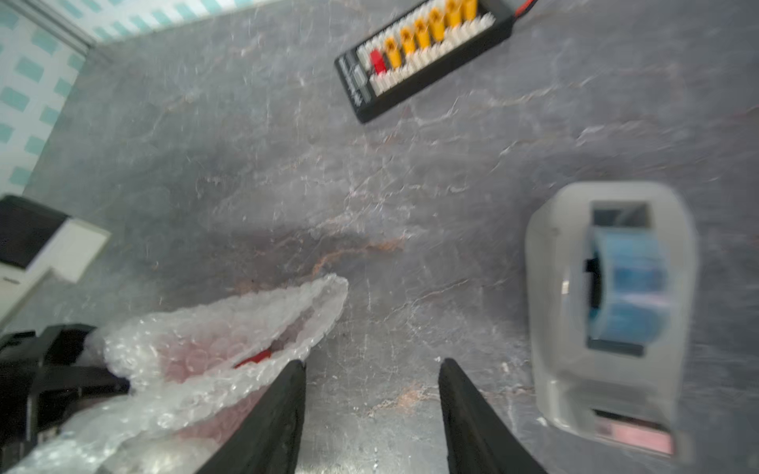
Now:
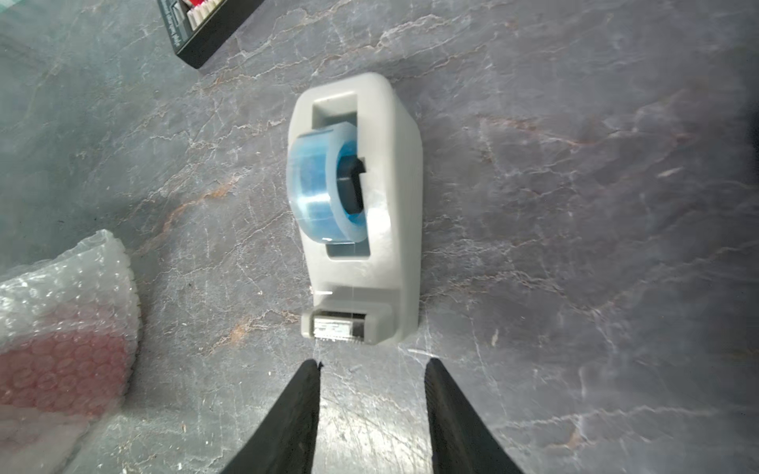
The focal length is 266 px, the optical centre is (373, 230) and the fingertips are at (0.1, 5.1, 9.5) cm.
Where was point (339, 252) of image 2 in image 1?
[604, 347]
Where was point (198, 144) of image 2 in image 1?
[360, 194]
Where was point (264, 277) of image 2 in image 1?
[442, 343]
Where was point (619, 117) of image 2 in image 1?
out of view
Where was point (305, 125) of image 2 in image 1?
[579, 217]
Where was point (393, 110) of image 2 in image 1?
[691, 225]
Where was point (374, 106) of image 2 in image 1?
[674, 219]
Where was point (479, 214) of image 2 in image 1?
[717, 322]
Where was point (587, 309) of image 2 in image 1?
out of view
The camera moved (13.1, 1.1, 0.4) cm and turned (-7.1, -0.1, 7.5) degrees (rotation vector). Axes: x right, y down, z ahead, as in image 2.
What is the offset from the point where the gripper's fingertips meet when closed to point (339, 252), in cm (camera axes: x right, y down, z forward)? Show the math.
In image 1: (604, 347)
Lens distortion: small
Corrected for the turn = (604, 347) rotated by (7.1, 0.1, -7.5) degrees = (607, 280)
Disparity in x = 607 - 339 = 268 px
Pixels from centre = 607 - 373 = 234 px
Depth = (focal length · move right - pixels from centre · move ahead) / disparity = (266 · 13.1 - 234 · 0.4) / 268 = (3484.6 - 93.6) / 268 = 3391 / 268 = 12.7 cm
Right of the camera = (x - centre x) · depth / focal length = (339 - 373) · 12.7 / 266 = -1.6 cm
Down from the camera = (y - centre y) · depth / focal length = (252 - 230) · 12.7 / 266 = 1.1 cm
From the fingertips = (right, down, depth) - fingertips = (-1.6, 1.1, 12.7) - (0.1, 5.1, 9.5) = (-1.7, -4.0, 3.2) cm
Between the fingers? no
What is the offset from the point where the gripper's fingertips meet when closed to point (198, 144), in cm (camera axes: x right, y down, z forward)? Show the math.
In image 1: (360, 194)
Lens distortion: small
Corrected for the turn = (360, 194) rotated by (7.1, 0.1, -7.5) degrees = (353, 162)
Disparity in x = 353 - 198 = 155 px
Pixels from centre = 353 - 373 = -20 px
Depth = (focal length · move right - pixels from centre · move ahead) / disparity = (266 · 13.1 - (-20) · 0.4) / 155 = (3484.6 - (-8)) / 155 = 3492.6 / 155 = 22.5 cm
Right of the camera ≈ -14.8 cm
Down from the camera ≈ -6.8 cm
From the fingertips = (right, down, depth) - fingertips = (-14.8, -6.8, 22.5) - (0.1, 5.1, 9.5) = (-14.9, -11.9, 13.0) cm
Between the fingers? no
